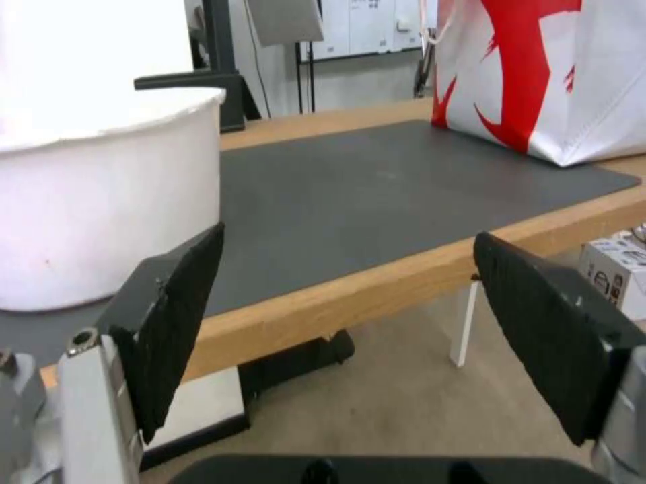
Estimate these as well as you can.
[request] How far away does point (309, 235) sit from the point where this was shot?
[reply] 299 mm
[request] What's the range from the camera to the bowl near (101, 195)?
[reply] 200 mm
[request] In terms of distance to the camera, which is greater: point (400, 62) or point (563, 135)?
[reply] point (400, 62)
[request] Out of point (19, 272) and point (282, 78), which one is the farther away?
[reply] point (282, 78)
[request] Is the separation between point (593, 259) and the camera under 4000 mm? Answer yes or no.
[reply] yes
